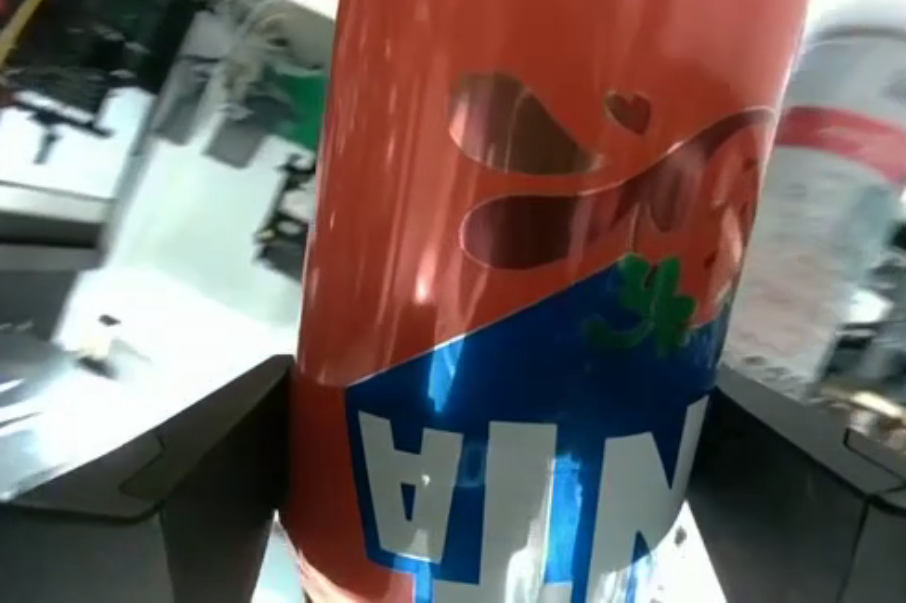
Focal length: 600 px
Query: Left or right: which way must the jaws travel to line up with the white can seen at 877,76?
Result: right
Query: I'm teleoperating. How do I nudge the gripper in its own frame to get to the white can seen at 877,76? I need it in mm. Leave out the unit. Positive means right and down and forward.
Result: 156, -50, 128
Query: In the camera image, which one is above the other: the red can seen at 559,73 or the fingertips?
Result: the red can seen at 559,73
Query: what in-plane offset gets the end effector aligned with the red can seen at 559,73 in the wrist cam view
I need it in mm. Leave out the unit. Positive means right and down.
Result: 6, -54
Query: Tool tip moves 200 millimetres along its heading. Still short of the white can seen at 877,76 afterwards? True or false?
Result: false
